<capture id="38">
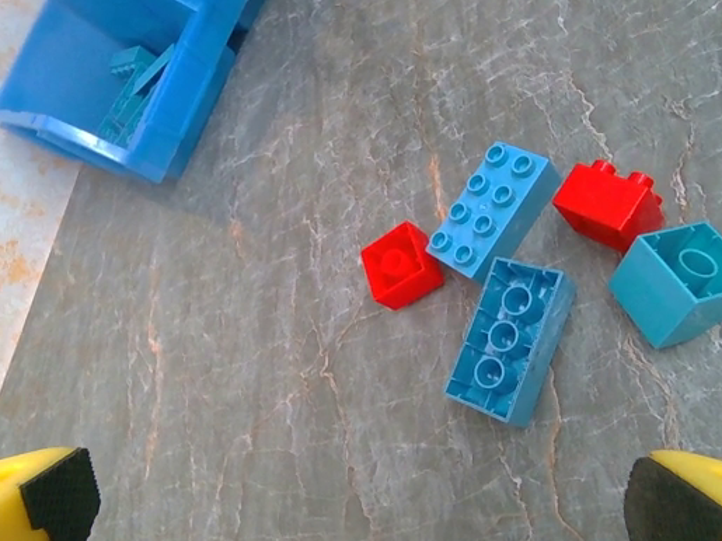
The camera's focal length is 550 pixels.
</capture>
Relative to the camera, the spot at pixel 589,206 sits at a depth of 213mm.
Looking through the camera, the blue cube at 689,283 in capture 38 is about 193mm away.
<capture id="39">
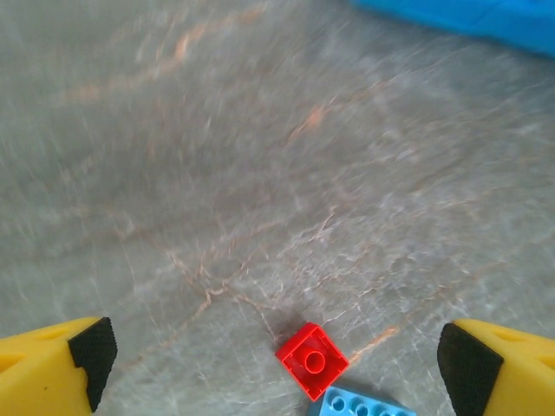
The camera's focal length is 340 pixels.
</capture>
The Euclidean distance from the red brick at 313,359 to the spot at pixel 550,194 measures 260mm.
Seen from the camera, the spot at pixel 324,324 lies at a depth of 235mm.
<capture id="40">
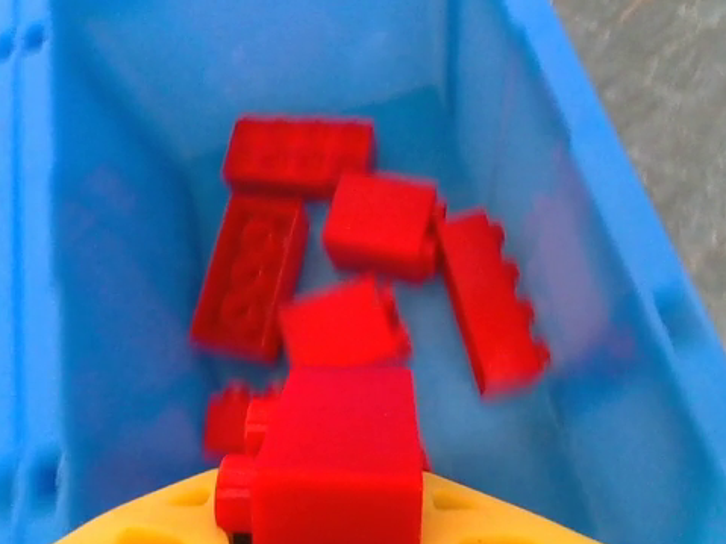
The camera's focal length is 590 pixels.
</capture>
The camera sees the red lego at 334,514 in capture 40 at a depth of 61mm.
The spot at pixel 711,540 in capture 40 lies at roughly 128mm from the camera.
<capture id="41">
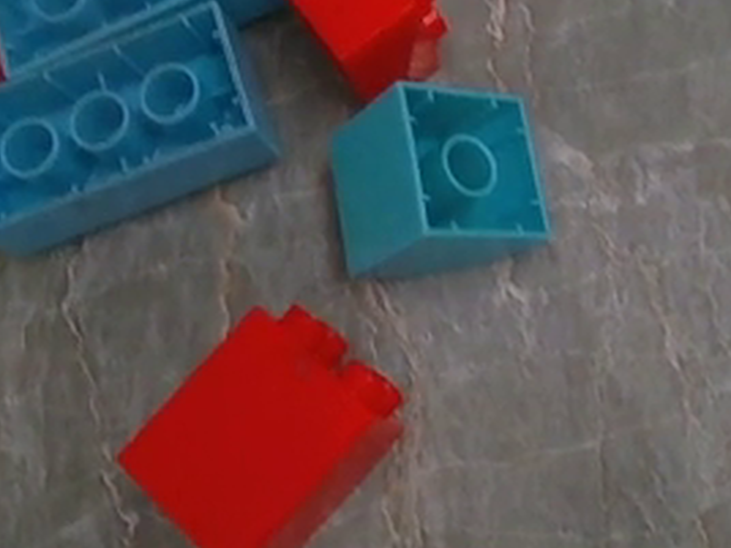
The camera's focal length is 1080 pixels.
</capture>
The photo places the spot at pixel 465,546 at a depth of 217mm.
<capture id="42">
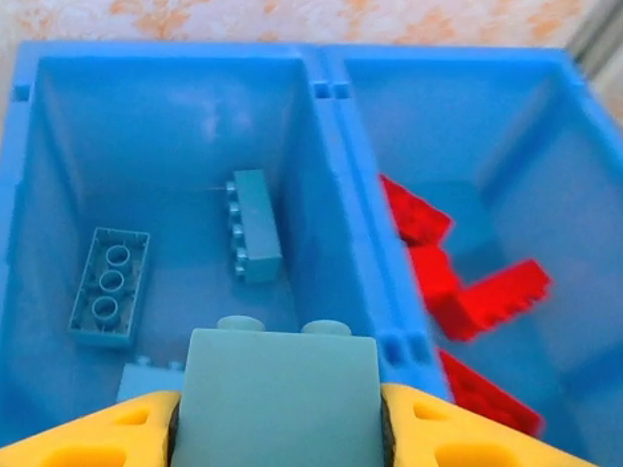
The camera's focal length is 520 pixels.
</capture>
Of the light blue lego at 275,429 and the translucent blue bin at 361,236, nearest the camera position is the light blue lego.
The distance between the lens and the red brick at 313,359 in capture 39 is 210mm.
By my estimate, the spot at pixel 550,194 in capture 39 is 299mm from the camera.
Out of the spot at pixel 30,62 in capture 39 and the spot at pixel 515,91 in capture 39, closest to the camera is the spot at pixel 30,62 in capture 39.
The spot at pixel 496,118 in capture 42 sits 339mm from the camera.
